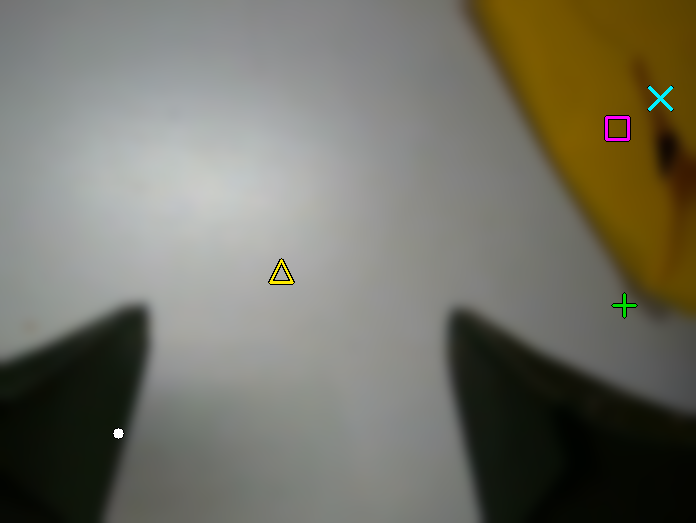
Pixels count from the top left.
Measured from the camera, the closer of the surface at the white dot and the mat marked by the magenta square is the surface at the white dot.
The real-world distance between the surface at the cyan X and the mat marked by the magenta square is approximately 49 mm.
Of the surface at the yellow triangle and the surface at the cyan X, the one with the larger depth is the surface at the cyan X.
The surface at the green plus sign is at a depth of 462 mm.
